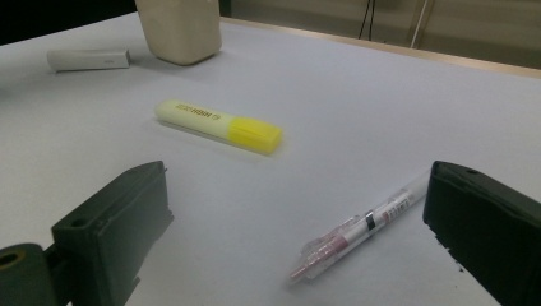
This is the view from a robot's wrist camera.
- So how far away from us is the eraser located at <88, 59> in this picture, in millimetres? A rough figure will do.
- Approximately 340 millimetres.
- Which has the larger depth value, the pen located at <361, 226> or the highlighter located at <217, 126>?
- The highlighter.
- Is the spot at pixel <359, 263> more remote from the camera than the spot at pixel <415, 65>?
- No.
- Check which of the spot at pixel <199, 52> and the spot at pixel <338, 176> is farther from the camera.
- The spot at pixel <199, 52>.
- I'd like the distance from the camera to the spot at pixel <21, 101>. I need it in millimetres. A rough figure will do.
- Approximately 291 millimetres.
